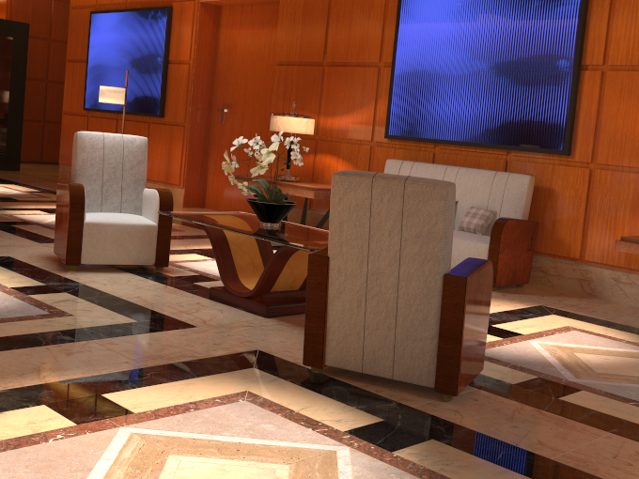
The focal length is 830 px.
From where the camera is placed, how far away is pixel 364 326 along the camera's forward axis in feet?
12.3

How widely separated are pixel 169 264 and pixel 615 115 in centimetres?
373

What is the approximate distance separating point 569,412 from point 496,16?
15.0ft

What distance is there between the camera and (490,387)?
3954 millimetres

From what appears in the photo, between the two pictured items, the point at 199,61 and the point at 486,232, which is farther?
the point at 199,61

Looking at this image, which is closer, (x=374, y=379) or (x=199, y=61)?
(x=374, y=379)

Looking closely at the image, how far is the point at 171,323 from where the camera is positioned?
4.60 m

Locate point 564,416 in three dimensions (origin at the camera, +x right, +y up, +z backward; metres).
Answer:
(1.06, -0.76, -3.62)

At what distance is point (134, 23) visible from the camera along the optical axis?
1130 cm

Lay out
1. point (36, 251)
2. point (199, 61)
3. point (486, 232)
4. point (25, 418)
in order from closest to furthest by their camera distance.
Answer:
point (25, 418)
point (36, 251)
point (486, 232)
point (199, 61)

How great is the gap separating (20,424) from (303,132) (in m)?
5.62

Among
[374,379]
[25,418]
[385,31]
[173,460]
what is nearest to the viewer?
[173,460]

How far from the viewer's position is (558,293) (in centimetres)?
684

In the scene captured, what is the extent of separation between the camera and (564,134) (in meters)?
6.88

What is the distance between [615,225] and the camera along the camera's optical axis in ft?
21.8

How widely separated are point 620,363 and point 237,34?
7179 mm

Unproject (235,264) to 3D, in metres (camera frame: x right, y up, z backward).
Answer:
(-0.54, -0.16, -5.40)

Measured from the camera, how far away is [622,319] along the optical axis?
19.5ft

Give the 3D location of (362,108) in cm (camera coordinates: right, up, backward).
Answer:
(44, 135, -851)

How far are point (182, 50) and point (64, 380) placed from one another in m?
7.81

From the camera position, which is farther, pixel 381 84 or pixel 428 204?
pixel 381 84

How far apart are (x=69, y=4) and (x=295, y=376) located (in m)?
14.4

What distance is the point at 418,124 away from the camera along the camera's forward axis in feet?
26.1
